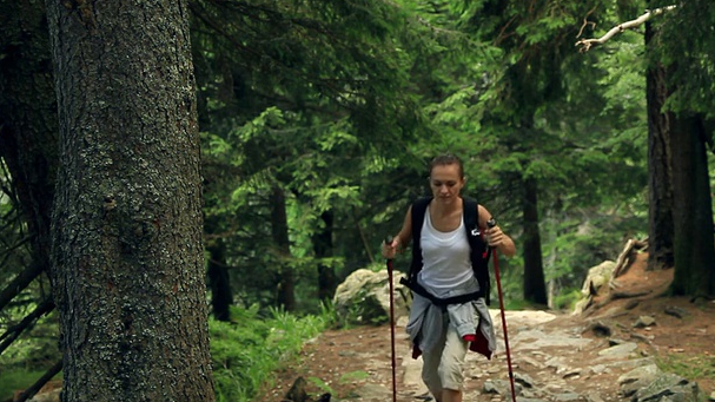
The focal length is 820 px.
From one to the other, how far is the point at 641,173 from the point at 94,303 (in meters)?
15.4

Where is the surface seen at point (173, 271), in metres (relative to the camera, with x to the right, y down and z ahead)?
(-0.92, 0.35, 4.10)

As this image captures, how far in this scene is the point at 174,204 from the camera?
4.13 meters

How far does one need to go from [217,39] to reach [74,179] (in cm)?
416

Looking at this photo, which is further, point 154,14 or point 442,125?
point 442,125

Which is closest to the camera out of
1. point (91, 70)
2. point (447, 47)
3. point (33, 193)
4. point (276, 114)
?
point (91, 70)

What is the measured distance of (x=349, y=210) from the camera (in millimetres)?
18894

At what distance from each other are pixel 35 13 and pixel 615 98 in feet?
44.2

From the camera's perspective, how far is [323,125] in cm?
1670

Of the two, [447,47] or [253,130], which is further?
[253,130]

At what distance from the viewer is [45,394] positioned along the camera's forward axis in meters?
9.26

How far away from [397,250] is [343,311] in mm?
7083

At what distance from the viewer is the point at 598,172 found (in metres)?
17.5

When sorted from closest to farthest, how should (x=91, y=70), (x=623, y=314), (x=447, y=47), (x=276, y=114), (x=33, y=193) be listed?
(x=91, y=70) → (x=33, y=193) → (x=447, y=47) → (x=623, y=314) → (x=276, y=114)

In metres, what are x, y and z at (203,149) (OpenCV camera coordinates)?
(-2.31, -0.78, 12.27)

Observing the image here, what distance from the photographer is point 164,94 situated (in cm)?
410

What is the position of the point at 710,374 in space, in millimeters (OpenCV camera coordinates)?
(3664, 1795, 8470)

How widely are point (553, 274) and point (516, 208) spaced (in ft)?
14.5

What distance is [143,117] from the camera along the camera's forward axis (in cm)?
404

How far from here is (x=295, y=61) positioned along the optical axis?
809cm

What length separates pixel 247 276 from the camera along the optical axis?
64.9 ft

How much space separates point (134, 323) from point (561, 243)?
17625mm

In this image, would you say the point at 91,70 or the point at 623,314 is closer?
the point at 91,70
